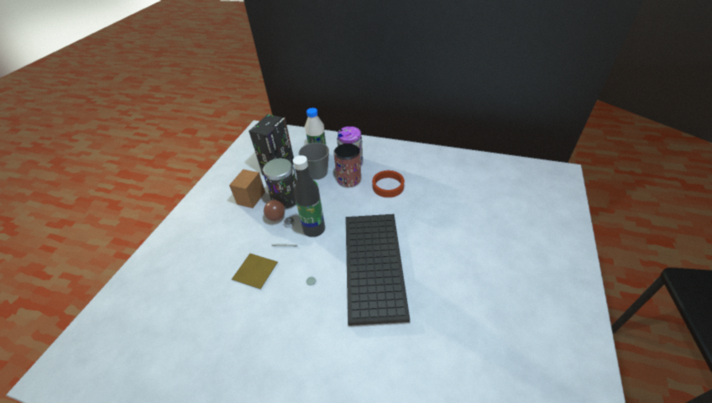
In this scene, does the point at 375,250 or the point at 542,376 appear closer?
the point at 542,376

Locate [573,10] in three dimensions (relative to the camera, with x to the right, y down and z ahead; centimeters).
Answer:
(56.7, -49.7, 93.8)

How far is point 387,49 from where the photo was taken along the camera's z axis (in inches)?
45.51

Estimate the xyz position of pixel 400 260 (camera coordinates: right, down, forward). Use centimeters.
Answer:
(10.6, 14.0, 85.1)

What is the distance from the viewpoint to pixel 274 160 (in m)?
0.970

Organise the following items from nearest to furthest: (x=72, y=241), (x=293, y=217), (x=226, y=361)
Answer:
(x=226, y=361) < (x=293, y=217) < (x=72, y=241)

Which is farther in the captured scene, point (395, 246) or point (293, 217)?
point (293, 217)

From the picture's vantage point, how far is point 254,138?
1012 mm

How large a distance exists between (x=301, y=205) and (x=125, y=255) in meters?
1.731

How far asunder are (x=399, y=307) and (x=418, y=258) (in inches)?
5.86

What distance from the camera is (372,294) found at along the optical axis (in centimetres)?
78.8

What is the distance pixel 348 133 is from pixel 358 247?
1.181 feet

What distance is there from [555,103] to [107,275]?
2273mm

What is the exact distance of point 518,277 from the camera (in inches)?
32.20

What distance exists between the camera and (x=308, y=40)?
1217 mm

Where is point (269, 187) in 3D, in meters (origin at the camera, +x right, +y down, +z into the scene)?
(-0.228, -0.037, 0.958)

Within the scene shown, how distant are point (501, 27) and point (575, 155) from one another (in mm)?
1840

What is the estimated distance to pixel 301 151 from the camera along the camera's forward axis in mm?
1068

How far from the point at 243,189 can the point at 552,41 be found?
3.093ft

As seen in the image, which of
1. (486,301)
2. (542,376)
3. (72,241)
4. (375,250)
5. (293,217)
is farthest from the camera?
(72,241)

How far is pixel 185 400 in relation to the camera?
0.671 m

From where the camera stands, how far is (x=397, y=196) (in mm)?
1021

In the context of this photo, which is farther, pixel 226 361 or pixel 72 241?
pixel 72 241
